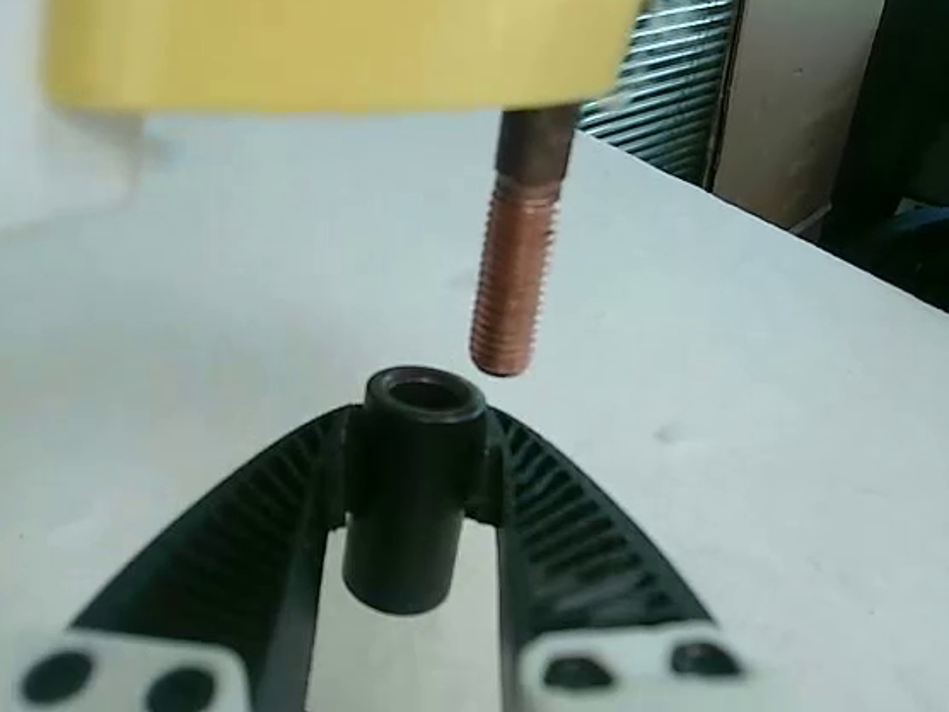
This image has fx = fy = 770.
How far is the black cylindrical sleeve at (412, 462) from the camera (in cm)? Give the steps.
Actual span ~ 4.2 cm
Opposite edges: (369, 606), (441, 371)
Span in pixels = sqrt((441 - 369)**2 + (606 - 371)**2) = 246 px
Distance = focal length * actual span / span in pixels = 770 * 4.2 / 246 = 13.1 cm
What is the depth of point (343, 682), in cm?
23.7
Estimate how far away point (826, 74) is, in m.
1.41
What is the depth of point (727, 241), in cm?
46.1
